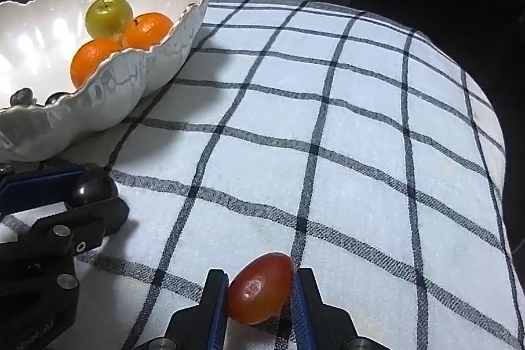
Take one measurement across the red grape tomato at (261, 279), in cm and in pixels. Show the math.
True span ≈ 2.6 cm
Endpoints: (250, 326), (269, 252)
Apparent span = √((269 - 250)² + (326 - 252)²) = 76 px
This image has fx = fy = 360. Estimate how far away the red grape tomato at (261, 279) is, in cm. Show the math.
Depth = focal length × true span / apparent span = 360 × 2.6 / 76 = 12.3 cm
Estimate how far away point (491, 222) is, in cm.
15.9
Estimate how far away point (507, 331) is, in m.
0.12
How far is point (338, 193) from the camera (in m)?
0.18
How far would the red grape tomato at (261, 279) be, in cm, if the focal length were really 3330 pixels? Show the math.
Depth = focal length × true span / apparent span = 3330 × 2.6 / 76 = 113.9 cm
